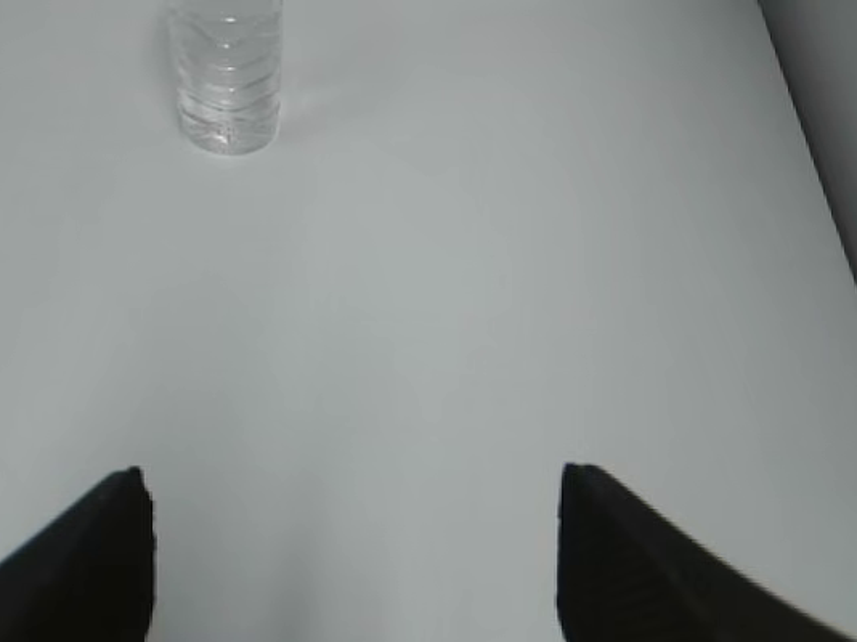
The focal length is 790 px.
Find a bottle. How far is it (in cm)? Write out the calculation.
Location: (227, 40)
Edge pixels: (177, 77), (280, 77)
Size in the image = 280 - 177 = 103 px
Physical size ~ 5.8 cm
Distance from the camera = focal length * physical size / size in the image = 790 * 5.8 / 103 = 44.5 cm
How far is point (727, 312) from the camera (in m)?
0.452
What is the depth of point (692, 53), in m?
0.593
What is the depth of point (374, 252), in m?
0.448
